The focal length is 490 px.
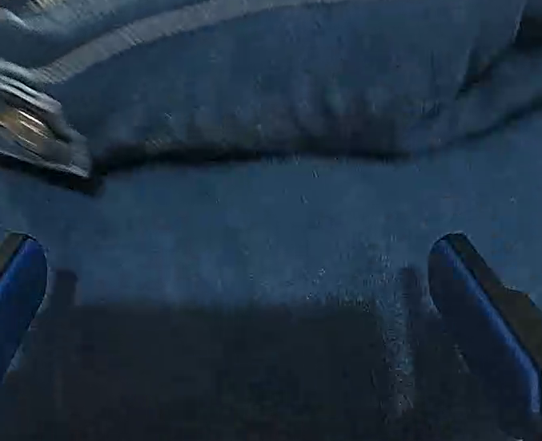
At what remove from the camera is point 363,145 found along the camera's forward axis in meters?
0.143

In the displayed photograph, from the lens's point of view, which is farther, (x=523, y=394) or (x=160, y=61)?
(x=160, y=61)

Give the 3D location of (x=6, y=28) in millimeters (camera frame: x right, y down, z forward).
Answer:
(-80, -54, 123)

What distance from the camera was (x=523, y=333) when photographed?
0.254 feet

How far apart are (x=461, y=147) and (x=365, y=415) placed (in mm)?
84

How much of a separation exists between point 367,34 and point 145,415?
0.379 feet

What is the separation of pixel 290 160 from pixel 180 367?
67 millimetres

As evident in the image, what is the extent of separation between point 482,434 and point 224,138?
0.360 ft

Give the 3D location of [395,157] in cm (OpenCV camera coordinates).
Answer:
(3.8, -1.8, 14.6)

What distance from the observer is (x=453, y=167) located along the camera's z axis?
0.470 ft

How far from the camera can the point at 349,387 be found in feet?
0.393

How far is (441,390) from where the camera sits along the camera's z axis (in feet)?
0.386

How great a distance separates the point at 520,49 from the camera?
139mm

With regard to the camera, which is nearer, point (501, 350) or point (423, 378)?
point (501, 350)

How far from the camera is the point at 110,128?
13.2cm

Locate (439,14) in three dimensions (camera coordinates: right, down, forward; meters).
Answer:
(0.049, -0.056, 0.124)

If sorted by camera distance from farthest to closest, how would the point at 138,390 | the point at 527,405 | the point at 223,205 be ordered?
the point at 223,205 > the point at 138,390 > the point at 527,405

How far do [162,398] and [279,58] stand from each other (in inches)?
3.71

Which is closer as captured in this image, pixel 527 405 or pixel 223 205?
pixel 527 405

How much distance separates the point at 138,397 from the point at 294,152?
0.266 ft

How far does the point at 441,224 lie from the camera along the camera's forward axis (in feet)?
0.447

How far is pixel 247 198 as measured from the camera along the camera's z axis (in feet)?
0.460

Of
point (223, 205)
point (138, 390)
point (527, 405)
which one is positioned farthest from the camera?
point (223, 205)
